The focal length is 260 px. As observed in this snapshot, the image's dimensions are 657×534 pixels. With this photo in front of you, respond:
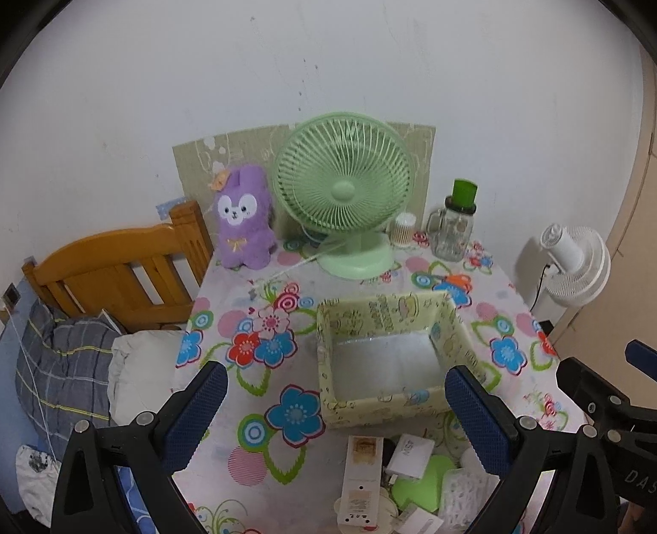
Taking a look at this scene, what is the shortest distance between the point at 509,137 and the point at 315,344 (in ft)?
2.278

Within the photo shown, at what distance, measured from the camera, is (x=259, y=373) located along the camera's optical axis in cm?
37.4

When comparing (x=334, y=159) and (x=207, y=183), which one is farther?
(x=207, y=183)

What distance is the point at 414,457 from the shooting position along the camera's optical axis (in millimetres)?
238

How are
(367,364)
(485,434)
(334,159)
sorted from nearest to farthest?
(485,434) < (334,159) < (367,364)

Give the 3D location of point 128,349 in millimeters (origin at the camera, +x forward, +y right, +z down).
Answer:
(478, -493, 189)

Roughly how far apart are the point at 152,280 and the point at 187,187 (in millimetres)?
320

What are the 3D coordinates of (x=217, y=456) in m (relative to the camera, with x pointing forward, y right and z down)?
(0.266, -0.156, 0.256)

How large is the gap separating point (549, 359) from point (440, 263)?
0.325 meters

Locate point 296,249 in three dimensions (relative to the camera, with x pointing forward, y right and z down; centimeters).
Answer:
(62.2, -7.6, -4.3)

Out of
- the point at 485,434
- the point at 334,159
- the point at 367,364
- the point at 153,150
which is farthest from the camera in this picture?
the point at 153,150

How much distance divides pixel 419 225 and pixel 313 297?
365 mm

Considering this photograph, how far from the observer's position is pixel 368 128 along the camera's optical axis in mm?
317

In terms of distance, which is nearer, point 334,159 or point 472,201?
point 334,159

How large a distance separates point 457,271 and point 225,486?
1.956 ft

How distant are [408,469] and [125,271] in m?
0.847

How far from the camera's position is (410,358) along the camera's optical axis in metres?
0.375

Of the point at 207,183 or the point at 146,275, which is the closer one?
the point at 207,183

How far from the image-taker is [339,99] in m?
0.461

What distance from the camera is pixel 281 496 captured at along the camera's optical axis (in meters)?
0.228

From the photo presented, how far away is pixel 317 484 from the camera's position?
243mm

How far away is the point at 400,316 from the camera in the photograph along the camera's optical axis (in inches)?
14.83

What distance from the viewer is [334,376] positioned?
1.171 feet
